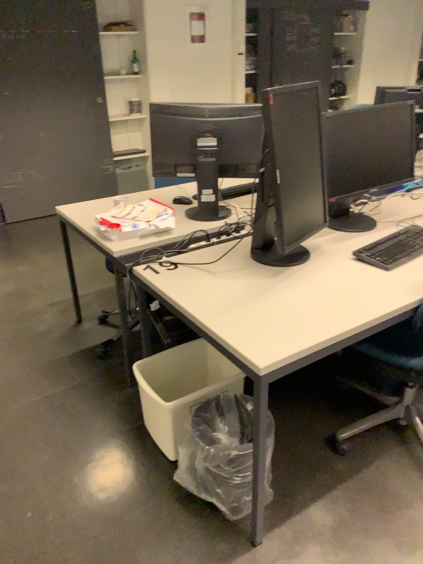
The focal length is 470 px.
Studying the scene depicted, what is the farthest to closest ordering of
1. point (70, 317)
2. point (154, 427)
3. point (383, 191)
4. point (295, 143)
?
point (70, 317), point (383, 191), point (154, 427), point (295, 143)

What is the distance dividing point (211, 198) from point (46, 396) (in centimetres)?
129

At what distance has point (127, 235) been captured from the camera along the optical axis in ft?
6.84

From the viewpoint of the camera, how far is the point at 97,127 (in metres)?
4.89

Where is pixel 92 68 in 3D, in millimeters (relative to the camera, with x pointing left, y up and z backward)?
(1160, 2039, -4582)

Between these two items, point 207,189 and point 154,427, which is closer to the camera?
point 154,427

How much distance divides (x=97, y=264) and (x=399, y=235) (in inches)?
92.1

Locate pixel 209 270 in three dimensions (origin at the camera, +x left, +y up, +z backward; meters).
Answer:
(0.00, 0.02, -1.79)

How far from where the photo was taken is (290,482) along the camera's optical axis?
1.77 meters

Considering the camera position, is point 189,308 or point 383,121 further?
point 383,121

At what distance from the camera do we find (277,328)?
1410 millimetres

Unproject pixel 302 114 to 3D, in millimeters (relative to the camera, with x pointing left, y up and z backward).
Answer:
(-340, 600, -1735)

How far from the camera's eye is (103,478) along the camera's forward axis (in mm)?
1806

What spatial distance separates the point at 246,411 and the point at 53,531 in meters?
0.80

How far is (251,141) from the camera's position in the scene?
2307mm

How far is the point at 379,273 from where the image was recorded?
1.74 m

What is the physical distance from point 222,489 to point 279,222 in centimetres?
94

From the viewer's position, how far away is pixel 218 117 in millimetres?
2252

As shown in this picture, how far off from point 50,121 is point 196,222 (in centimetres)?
288

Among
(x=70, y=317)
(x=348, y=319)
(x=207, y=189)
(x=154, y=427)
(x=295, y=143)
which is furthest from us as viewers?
(x=70, y=317)

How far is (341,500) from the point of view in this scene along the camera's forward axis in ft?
5.58

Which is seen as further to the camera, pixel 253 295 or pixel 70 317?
pixel 70 317

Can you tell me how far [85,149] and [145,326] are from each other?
316cm
